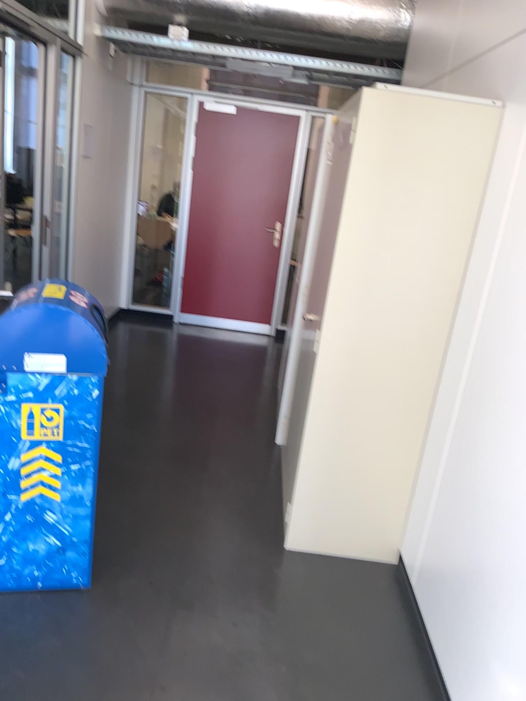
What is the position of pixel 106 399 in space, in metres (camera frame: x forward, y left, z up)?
(3.82, 1.03, -0.34)

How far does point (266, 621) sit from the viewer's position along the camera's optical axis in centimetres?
214

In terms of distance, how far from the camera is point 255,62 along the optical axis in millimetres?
4137

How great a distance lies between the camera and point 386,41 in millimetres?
3941

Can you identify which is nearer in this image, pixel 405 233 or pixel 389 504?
pixel 405 233

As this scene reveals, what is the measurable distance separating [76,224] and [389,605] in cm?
331

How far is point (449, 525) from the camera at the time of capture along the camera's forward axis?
2.01 metres

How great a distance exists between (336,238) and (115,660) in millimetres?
1647

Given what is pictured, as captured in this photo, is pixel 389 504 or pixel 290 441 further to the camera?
pixel 290 441

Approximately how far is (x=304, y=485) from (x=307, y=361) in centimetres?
53

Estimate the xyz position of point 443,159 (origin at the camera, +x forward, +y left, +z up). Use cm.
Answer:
(212, -65, 69)

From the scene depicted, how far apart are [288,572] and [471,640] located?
34.4 inches

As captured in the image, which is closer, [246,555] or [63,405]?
[63,405]

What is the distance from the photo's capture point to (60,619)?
2.03 metres

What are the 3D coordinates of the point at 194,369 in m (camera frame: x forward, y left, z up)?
(4.62, 0.55, -0.17)

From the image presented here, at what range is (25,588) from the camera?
2129 millimetres

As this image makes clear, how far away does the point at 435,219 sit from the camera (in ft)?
7.15

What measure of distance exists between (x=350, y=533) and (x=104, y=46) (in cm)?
372

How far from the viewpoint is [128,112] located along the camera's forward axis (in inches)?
187

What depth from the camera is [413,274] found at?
2.24m

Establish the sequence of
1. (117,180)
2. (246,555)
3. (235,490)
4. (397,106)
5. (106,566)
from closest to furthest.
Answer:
1. (397,106)
2. (106,566)
3. (246,555)
4. (235,490)
5. (117,180)

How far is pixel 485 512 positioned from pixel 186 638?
110cm

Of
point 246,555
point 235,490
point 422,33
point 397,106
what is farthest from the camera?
point 422,33
